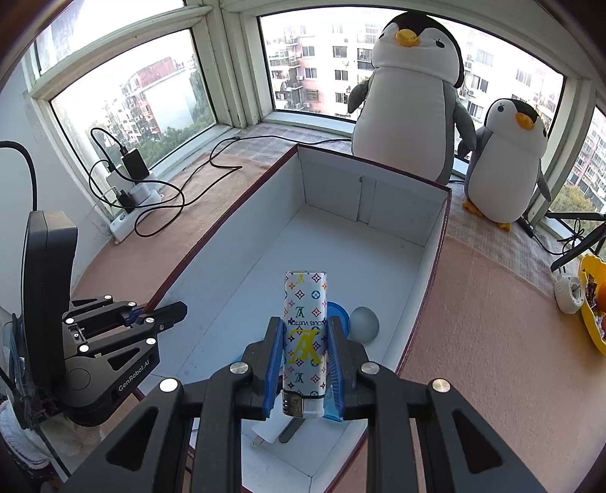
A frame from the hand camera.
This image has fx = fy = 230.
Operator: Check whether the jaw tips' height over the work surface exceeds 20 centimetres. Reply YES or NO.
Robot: NO
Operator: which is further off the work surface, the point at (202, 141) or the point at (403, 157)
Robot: The point at (403, 157)
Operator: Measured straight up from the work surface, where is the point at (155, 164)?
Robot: 3.1 centimetres
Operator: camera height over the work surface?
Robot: 24.3 centimetres
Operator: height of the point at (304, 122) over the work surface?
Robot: 1.5 centimetres
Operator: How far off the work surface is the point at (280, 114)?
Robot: 1.8 centimetres
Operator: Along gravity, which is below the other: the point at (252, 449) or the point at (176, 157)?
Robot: The point at (252, 449)
